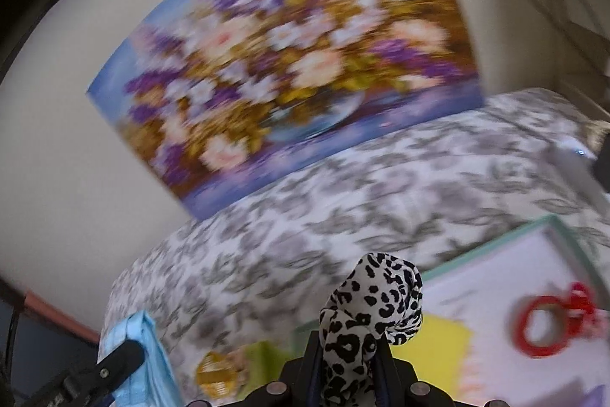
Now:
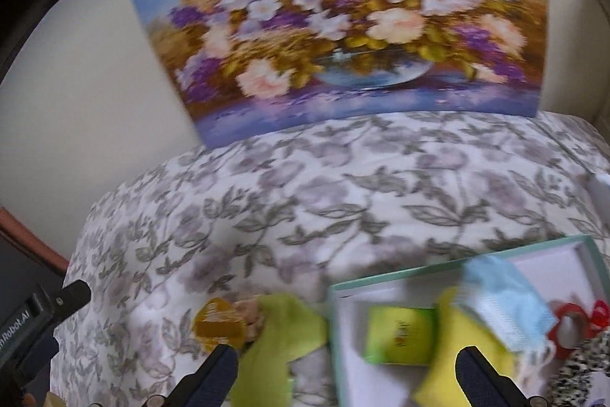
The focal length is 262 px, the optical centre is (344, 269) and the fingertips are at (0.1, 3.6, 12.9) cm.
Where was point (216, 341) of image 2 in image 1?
[214, 387]
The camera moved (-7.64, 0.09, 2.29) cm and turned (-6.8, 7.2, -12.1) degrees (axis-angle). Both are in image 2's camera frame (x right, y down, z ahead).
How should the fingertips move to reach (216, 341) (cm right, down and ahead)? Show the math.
In image 1: (214, 387)
Lens distortion: too large to triangulate
Depth by eye ≈ 20.5 cm
Right of the camera ≈ -11.3 cm
Down from the camera ≈ 6.4 cm
From the fingertips = (right, down, depth) - fingertips = (-11.3, 6.4, 20.5) - (0.1, 3.6, 12.9) = (-11.4, 2.8, 7.6) cm
If I closed now, would that point be between the fingertips? no
